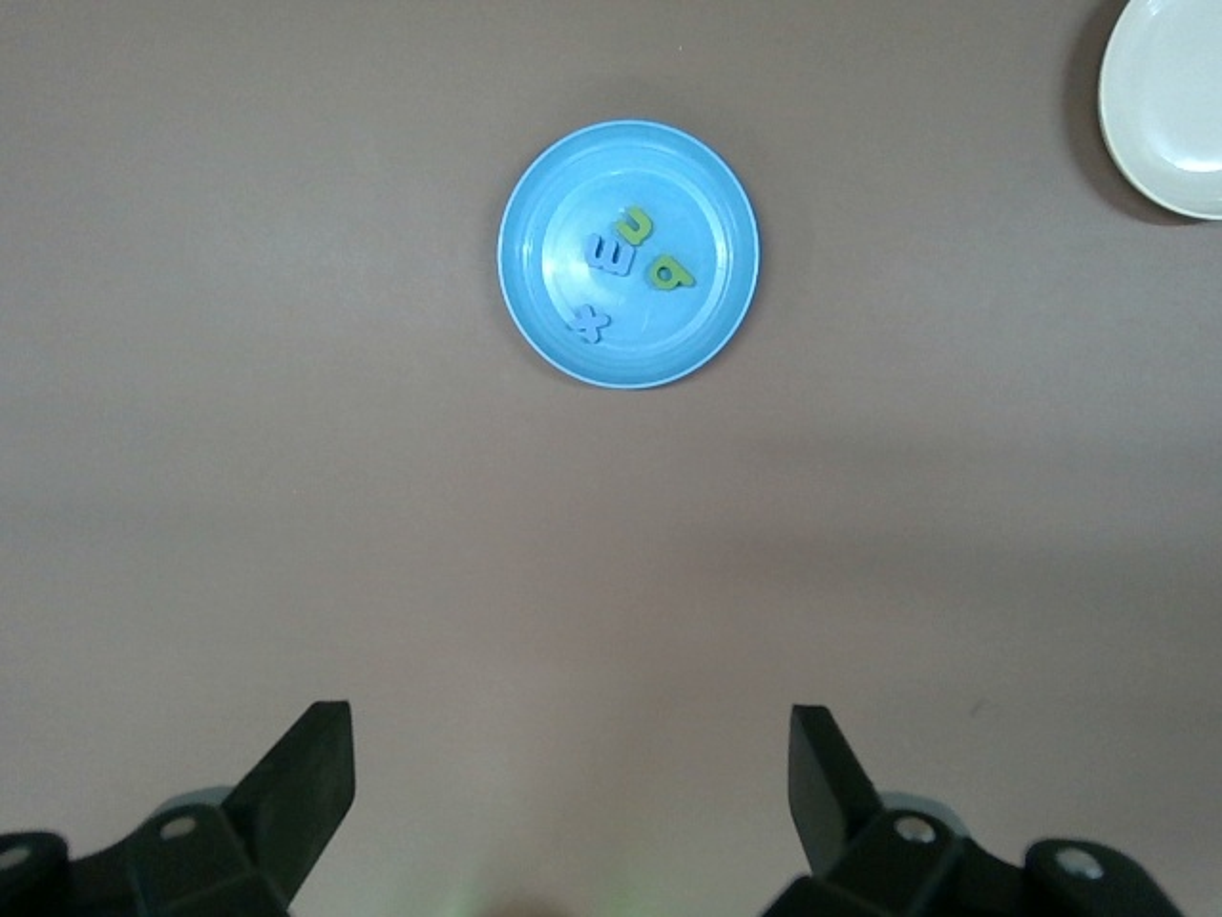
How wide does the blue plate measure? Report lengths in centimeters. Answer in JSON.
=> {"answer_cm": 19.9}
